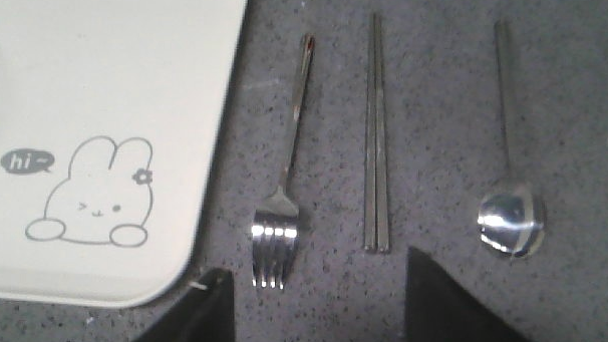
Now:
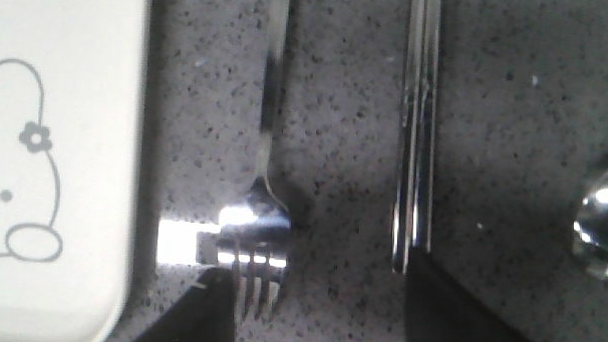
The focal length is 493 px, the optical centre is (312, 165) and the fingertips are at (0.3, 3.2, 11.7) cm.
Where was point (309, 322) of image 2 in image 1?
[309, 288]
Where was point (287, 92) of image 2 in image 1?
[297, 155]
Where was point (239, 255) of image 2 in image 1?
[266, 228]
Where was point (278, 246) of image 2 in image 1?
[291, 223]
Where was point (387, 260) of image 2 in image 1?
[362, 247]
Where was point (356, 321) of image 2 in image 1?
[342, 287]
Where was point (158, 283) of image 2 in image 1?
[206, 263]
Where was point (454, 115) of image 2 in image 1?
[398, 167]
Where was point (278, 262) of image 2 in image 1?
[291, 232]
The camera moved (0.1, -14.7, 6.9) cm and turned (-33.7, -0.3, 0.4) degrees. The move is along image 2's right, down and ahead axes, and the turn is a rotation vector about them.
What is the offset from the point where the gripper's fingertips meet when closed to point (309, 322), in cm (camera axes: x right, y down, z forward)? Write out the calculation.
Match in image 1: (309, 288)
Lens distortion: small
With the camera's turn undone = (309, 288) rotated by (33.7, 0.3, -0.4) degrees = (311, -11)
Shift in y = -11 - 322 = -333 px
Pixels from centre = -11 - 165 = -176 px
Depth = (focal length * move down - pixels from centre * move ahead) / shift = (493 * (-14.7) - (-176) * 6.9) / (-333) = (-7247.1 - (-1214.4)) / (-333) = -6032.7 / (-333) = 18.1 cm
Right of the camera = (x - centre x) * depth / focal length = (309 - 312) * 18.1 / 493 = -0.1 cm
Down from the camera = (y - centre y) * depth / focal length = (322 - 165) * 18.1 / 493 = 5.8 cm
From the fingertips = (right, down, depth) - fingertips = (-0.1, 5.8, 18.1) - (0.3, 3.2, 11.7) = (-0.4, 2.6, 6.4) cm
Between the fingers? no
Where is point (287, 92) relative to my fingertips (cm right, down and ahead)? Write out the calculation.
Match in image 1: (297, 155)
Lens distortion: small
With the camera's turn undone = (297, 155) rotated by (33.7, 0.3, -0.4) degrees = (295, -178)
Shift in y = -178 - 92 = -270 px
Pixels from centre = -178 - 165 = -343 px
Depth = (focal length * move down - pixels from centre * move ahead) / shift = (493 * (-14.7) - (-343) * 6.9) / (-270) = (-7247.1 - (-2366.7)) / (-270) = -4880.4 / (-270) = 18.1 cm
Right of the camera = (x - centre x) * depth / focal length = (287 - 312) * 18.1 / 493 = -0.9 cm
Down from the camera = (y - centre y) * depth / focal length = (92 - 165) * 18.1 / 493 = -2.7 cm
From the fingertips = (right, down, depth) - fingertips = (-0.9, -2.7, 18.1) - (0.3, 3.2, 11.7) = (-1.2, -5.9, 6.4) cm
Between the fingers? no
